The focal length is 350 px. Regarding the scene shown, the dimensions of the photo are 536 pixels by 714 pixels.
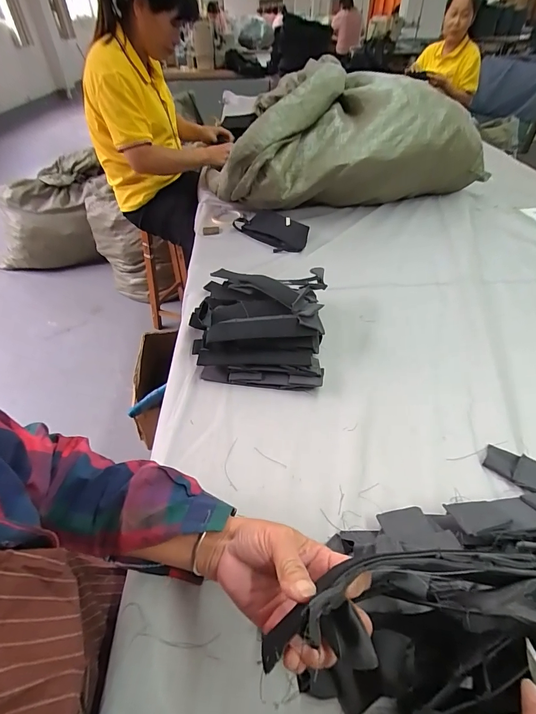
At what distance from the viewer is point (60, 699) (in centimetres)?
21.1

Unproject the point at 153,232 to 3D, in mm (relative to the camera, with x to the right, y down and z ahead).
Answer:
(-440, -479, 1342)

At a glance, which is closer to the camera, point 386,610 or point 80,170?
point 386,610

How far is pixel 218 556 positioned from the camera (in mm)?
298

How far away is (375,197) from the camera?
1.052 metres

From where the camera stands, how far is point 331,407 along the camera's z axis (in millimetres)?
532

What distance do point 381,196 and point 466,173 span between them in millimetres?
289

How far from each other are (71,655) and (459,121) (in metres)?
1.317

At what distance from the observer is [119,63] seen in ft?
3.463

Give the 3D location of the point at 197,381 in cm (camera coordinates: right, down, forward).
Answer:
(-11.6, 3.9, 57.3)

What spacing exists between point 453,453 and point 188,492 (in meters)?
0.358

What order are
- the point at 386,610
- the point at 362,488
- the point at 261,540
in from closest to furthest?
the point at 261,540 → the point at 386,610 → the point at 362,488

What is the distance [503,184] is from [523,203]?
99mm

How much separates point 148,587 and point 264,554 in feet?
0.591

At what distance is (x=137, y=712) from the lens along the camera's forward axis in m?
0.308

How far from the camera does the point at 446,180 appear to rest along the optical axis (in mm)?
1087

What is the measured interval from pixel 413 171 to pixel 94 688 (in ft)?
4.010

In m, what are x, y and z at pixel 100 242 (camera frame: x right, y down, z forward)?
(-0.912, -0.621, 1.901)

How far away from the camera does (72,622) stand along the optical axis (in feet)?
0.812

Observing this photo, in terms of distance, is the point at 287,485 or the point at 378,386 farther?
the point at 378,386

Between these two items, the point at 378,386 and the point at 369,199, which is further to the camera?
the point at 369,199

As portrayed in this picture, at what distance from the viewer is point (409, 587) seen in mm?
302

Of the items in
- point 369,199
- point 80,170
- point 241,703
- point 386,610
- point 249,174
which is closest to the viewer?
point 241,703
